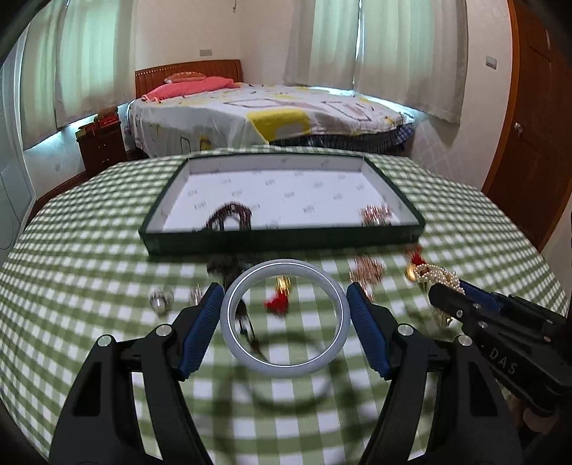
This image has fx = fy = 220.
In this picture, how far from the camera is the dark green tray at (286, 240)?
~22.0 centimetres
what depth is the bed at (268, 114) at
~53.8 centimetres
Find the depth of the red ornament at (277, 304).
~17.4 centimetres
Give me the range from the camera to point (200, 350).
~7.6 centimetres
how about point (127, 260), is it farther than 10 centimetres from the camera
yes
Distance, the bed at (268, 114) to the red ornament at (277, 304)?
~52.4 centimetres
